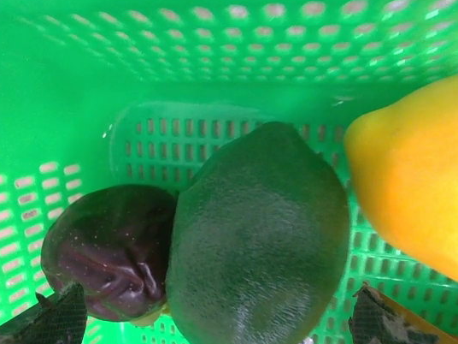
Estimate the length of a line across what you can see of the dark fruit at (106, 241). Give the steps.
Actual size ≈ 5.5 cm
Edge pixels: (98, 317), (113, 187)
Size in pixels = √((113 - 98)² + (317 - 187)²) = 131 px
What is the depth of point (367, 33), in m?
0.076
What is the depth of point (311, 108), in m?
0.140
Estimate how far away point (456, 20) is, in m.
0.067
